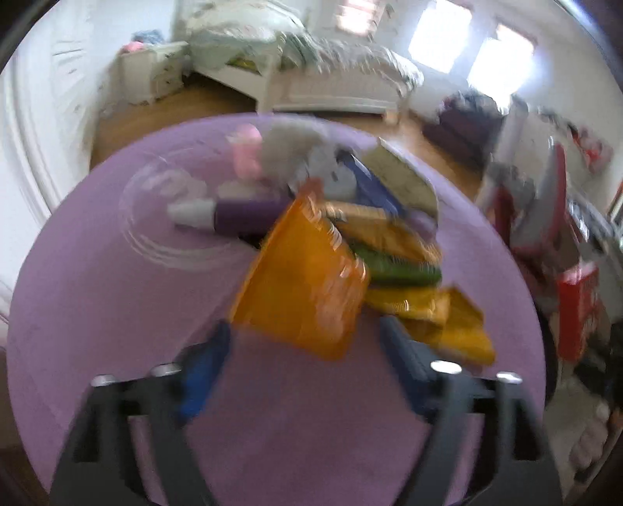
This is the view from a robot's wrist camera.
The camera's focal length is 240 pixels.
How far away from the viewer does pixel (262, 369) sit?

About 116 millimeters.

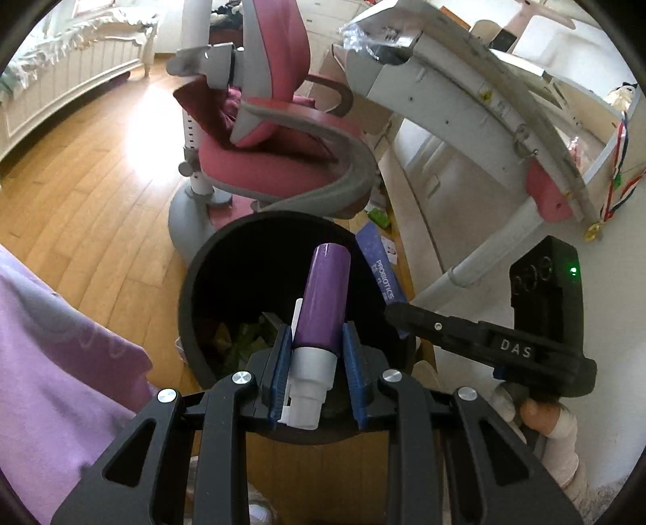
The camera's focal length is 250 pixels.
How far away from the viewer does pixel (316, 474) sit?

About 487 millimeters.

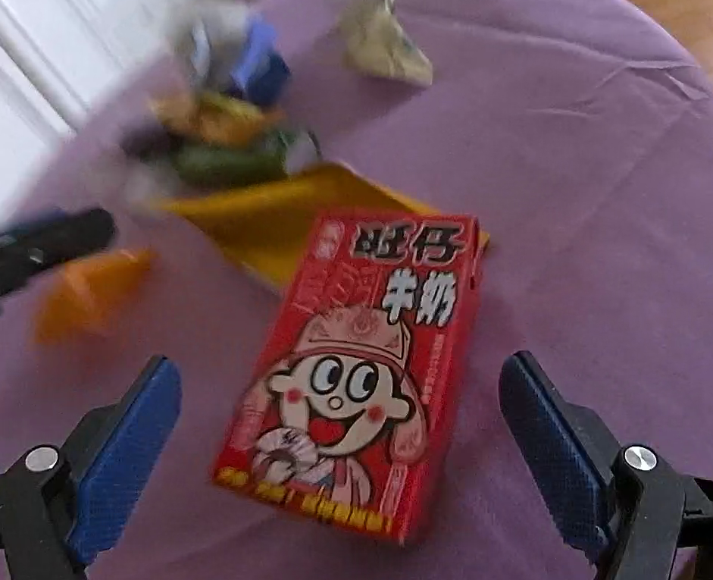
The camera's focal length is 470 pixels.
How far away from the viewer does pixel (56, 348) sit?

About 230 millimeters.

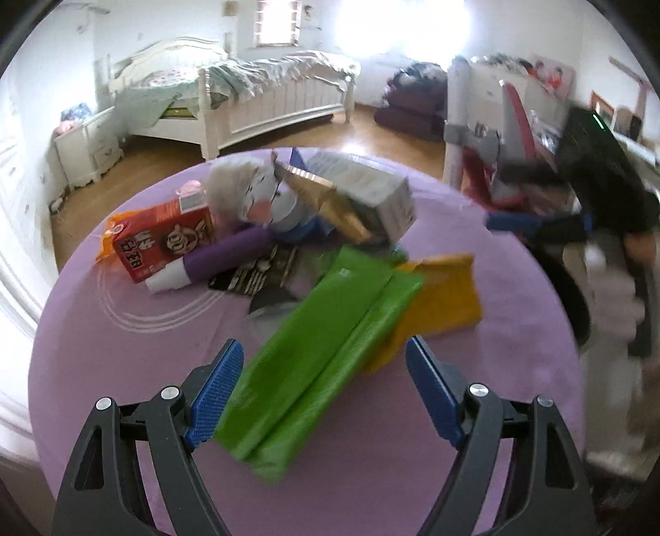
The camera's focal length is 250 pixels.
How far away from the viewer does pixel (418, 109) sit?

About 2093 millimeters.

